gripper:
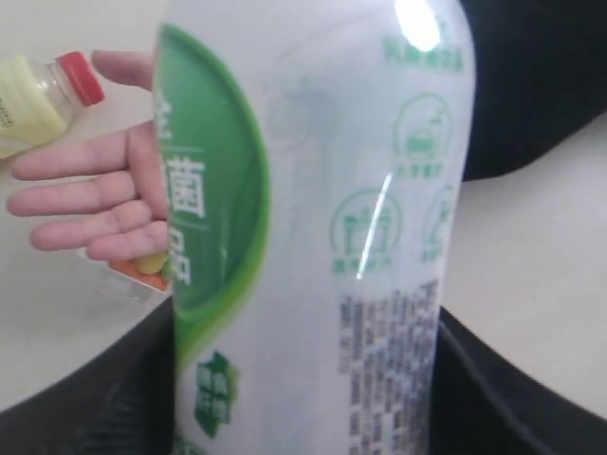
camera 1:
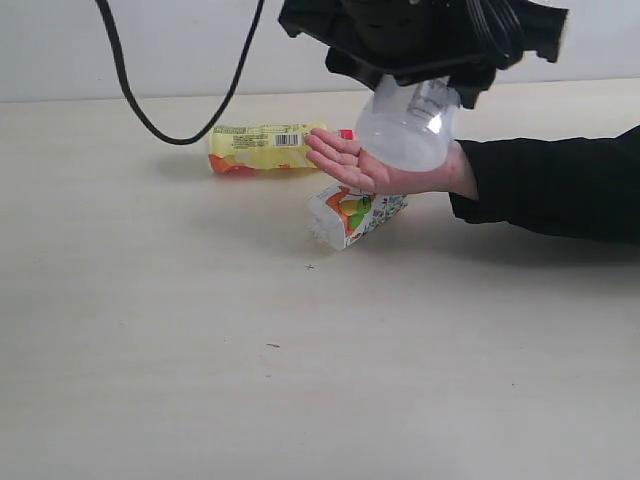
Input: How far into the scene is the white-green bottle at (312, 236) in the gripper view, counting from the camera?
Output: approx. 7.1 cm
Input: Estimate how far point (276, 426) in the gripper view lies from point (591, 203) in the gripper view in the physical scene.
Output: approx. 44.0 cm
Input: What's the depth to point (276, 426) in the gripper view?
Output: approx. 7.4 cm
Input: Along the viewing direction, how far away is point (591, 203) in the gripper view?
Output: approx. 42.4 cm
